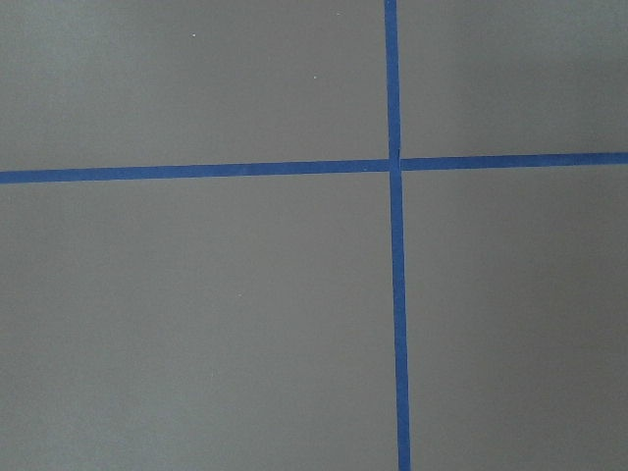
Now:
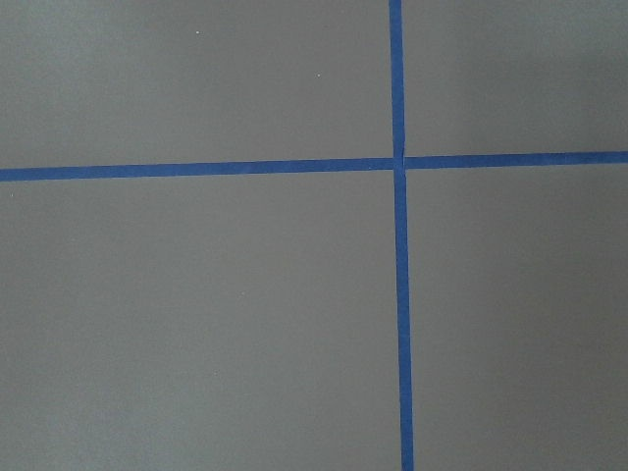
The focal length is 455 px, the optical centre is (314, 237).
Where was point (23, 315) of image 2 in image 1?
[20, 317]
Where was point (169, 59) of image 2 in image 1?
[165, 61]
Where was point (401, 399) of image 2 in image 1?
[398, 400]
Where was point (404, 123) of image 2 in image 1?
[400, 124]
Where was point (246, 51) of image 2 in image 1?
[243, 53]
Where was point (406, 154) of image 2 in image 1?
[402, 156]
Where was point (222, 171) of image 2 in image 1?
[218, 173]
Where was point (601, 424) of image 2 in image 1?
[596, 424]
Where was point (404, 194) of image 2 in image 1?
[400, 196]
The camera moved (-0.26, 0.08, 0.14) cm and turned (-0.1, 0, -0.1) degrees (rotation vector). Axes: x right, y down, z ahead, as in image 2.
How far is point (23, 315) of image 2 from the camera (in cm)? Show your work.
Match in image 1: (20, 317)
Lens distortion: small
With the camera's turn undone = (20, 317) rotated by (0.1, 0, 0.1) degrees = (20, 316)
Parallax in x = 20 − 23 = -3 px, too small to triangulate
Depth by eye ≈ 37.4 cm
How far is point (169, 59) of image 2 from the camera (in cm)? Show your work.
Match in image 1: (165, 61)
Lens distortion: small
With the camera's turn undone = (165, 61) rotated by (0.1, 0, 0.1) degrees = (165, 60)
Parallax in x = 165 − 169 = -4 px, too small to triangulate
Depth by eye ≈ 37.0 cm
